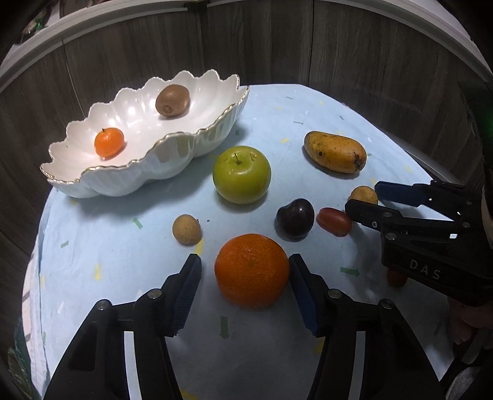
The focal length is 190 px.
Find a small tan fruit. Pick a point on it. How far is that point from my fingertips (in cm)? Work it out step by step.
Where the fingertips would meet: pixel (243, 258), depth ~ 13.1 cm
Small tan fruit: pixel (187, 231), depth ~ 13.3 cm
Forward = object depth - fingertip depth = 13.3 - 13.1 = 0.2 cm
Right of the fingertips ~ -4.1 cm
Down from the fingertips ~ -1.9 cm
Total distance = sqrt(forward**2 + right**2 + down**2) = sqrt(0.2**2 + (-4.1)**2 + (-1.9)**2) = 4.5 cm
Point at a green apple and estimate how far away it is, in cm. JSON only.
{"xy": [242, 170], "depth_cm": 13.8}
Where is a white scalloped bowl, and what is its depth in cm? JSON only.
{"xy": [161, 146], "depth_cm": 11.5}
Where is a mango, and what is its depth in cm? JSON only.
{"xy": [338, 153], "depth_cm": 16.6}
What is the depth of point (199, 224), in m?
0.15
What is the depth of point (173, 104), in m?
0.24
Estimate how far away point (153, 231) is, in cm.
15.0
